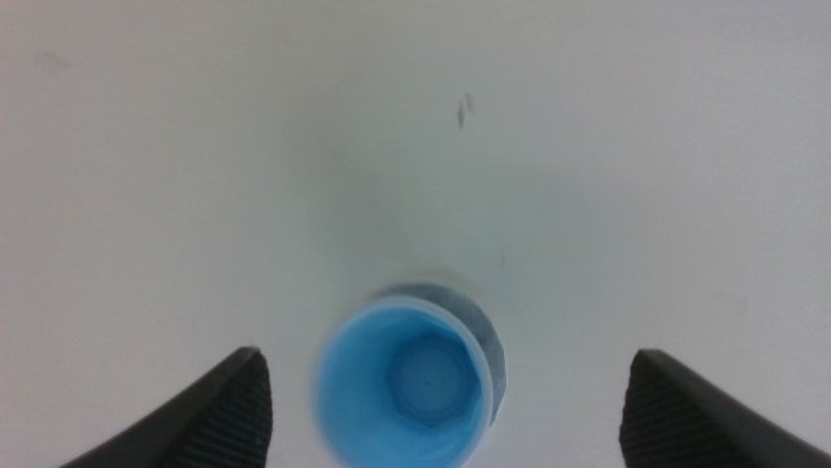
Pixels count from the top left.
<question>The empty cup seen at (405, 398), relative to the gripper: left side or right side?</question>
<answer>Left</answer>
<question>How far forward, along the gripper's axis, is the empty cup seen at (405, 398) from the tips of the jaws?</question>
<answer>144 mm</answer>
